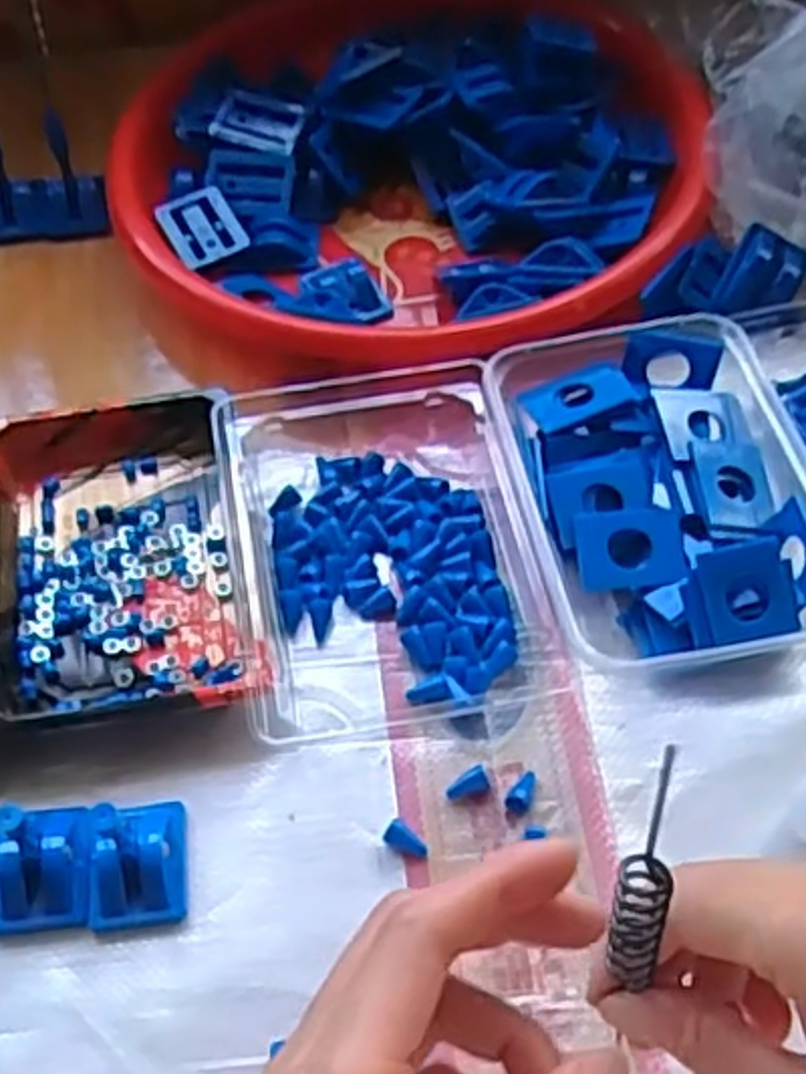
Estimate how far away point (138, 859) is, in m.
0.389
